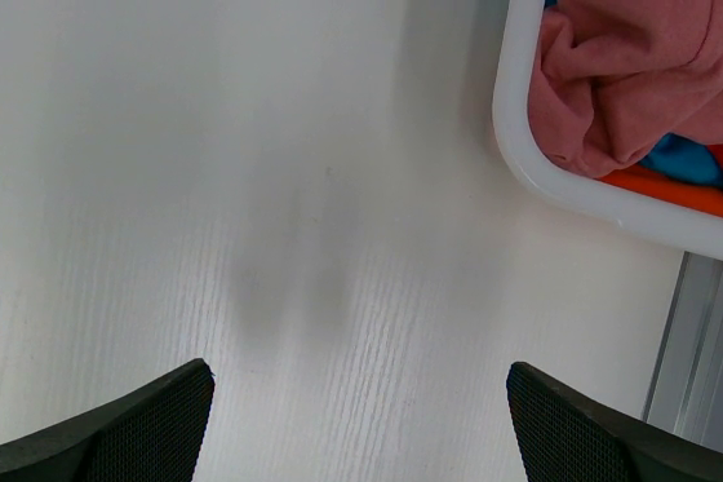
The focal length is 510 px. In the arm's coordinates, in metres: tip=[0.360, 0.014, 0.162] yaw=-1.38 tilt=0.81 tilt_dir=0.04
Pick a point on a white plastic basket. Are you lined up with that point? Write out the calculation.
White plastic basket: at (650, 219)
Going straight down, the gripper lands at: (322, 321)
Error right in the picture ≈ 0.129 m
Error up in the picture ≈ 0.052 m
Picture right, in the arm's axes = (cos(yaw), sin(yaw)) = (cos(-1.38), sin(-1.38)) = (0.190, -0.982)
Picture up, in the arm's axes = (-sin(yaw), cos(yaw)) = (0.982, 0.190)
Move = error right × picture right + error up × picture up = 0.129 × (0.190, -0.982) + 0.052 × (0.982, 0.190) = (0.076, -0.117) m
New position = tip + move = (0.360, 0.014) + (0.076, -0.117) = (0.436, -0.103) m
Length of the move = √(0.076² + (-0.117)²) = 0.140 m
Lined up (within 0.02 m)? 0.140 ≥ 0.02, so no
